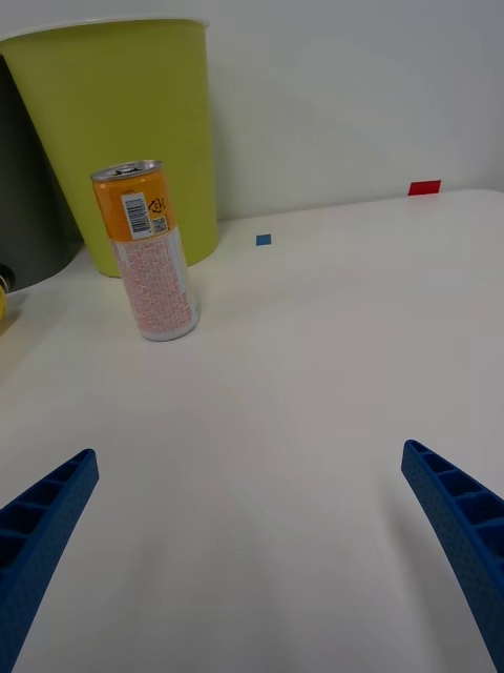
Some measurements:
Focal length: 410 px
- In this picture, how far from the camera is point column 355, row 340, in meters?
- 0.309 meters
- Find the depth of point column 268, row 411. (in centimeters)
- 25.7 centimeters
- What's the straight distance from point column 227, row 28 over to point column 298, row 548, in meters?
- 0.556 meters
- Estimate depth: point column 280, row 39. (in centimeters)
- 49.4 centimeters
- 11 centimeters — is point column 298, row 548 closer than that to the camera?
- no
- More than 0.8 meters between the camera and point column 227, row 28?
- no
